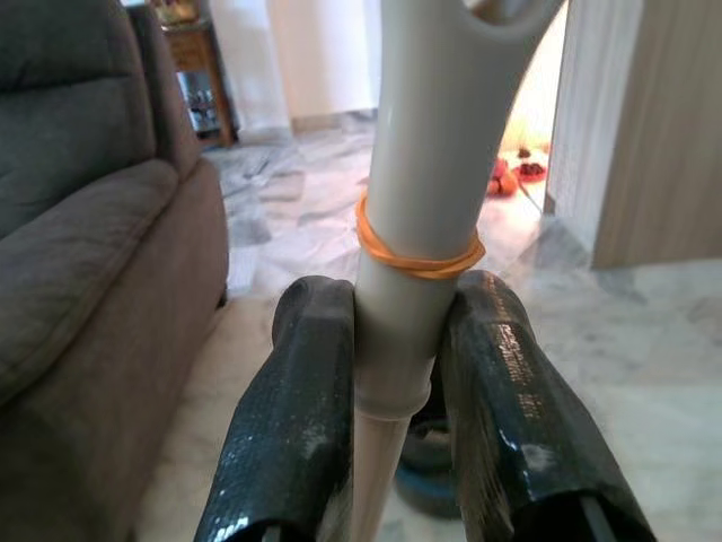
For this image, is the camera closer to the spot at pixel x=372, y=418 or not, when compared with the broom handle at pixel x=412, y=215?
No

